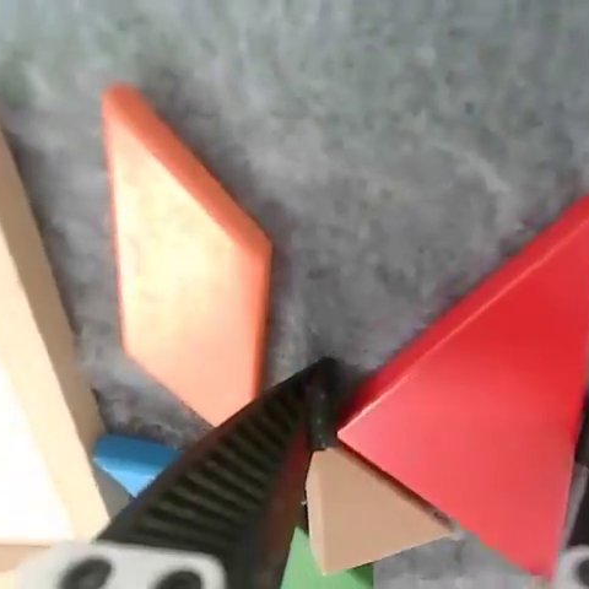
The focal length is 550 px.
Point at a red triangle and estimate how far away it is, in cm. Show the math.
Pixel: (469, 417)
Endpoints: (396, 355), (585, 386)
Span in pixels = sqrt((585 - 396)^2 + (386 - 355)^2) = 192 px
True span ≈ 3.7 cm
Distance = focal length * true span / span in pixels = 550 * 3.7 / 192 = 10.6 cm
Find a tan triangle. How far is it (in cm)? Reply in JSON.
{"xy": [366, 518], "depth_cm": 12.4}
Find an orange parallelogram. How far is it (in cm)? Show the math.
Pixel: (194, 258)
Endpoints: (116, 259), (270, 245)
Span in pixels = sqrt((270 - 116)^2 + (259 - 245)^2) = 155 px
True span ≈ 2.7 cm
Distance = focal length * true span / span in pixels = 550 * 2.7 / 155 = 9.6 cm
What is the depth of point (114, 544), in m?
0.076
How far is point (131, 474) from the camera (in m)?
0.122
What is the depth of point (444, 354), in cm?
10.3
